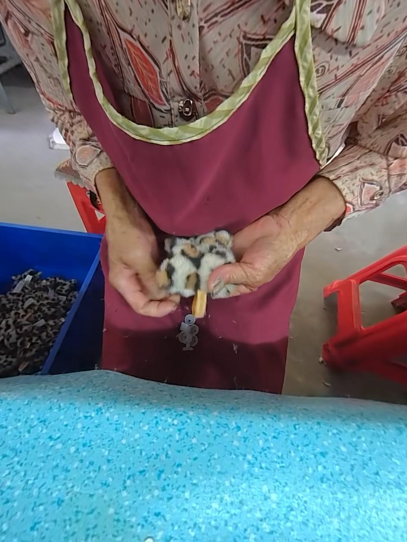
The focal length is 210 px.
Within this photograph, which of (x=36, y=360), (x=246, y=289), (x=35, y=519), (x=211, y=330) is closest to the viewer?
(x=35, y=519)

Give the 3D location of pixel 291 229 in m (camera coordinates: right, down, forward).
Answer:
(0.094, -0.044, 0.226)

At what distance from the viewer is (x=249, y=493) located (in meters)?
0.104

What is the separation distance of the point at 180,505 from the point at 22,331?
0.910m

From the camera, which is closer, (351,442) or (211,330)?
(351,442)

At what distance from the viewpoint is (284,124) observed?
0.512 feet

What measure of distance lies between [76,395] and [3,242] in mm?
1029

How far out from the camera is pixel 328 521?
0.333 feet

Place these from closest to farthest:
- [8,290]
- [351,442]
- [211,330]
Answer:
[351,442] → [211,330] → [8,290]

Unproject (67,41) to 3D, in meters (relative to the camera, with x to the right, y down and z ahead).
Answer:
(-0.096, -0.162, 0.149)

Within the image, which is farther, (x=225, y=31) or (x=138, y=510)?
(x=225, y=31)

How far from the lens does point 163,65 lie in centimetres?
13.7

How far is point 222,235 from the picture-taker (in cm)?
25.9

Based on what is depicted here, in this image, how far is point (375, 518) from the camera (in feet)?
0.336

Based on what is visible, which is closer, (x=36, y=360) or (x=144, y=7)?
(x=144, y=7)

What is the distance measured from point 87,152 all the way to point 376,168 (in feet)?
1.107

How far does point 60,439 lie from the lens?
114mm

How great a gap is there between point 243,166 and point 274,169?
3.3 centimetres

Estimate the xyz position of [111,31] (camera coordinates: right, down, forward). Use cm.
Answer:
(-5.9, -15.5, 13.6)

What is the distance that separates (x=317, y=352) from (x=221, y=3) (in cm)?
102.0

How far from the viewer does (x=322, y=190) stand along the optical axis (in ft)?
0.780

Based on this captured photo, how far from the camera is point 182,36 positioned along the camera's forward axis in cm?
12.3

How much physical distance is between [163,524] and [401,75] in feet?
1.039
